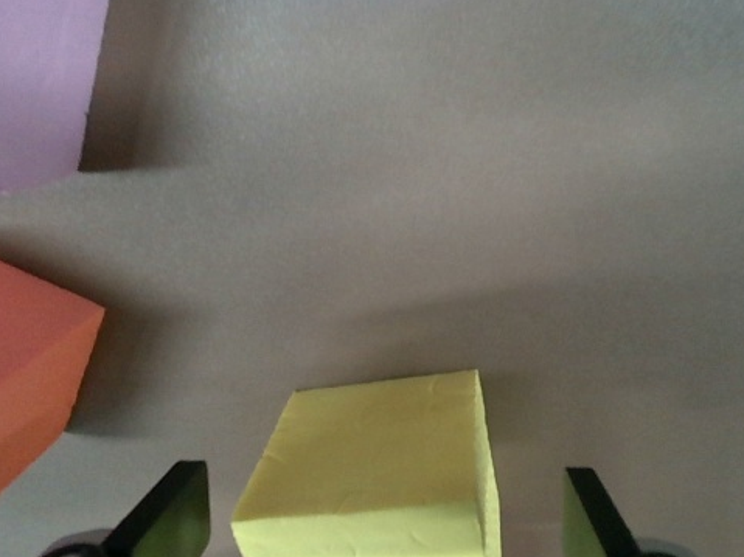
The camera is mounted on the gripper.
[request] Which of the two, the pink block at <13, 8> or the yellow block at <365, 518>, is farther from the gripper's fingertips right now?
[reply] pink block
[request] Given the orange block at <6, 337>, is the yellow block at <365, 518> left or right of it in the image?
[reply] right
[request] Ignoring horizontal offset, is the orange block at <6, 337> down or up from the yellow block at <365, 518> in the frame?
[reply] up
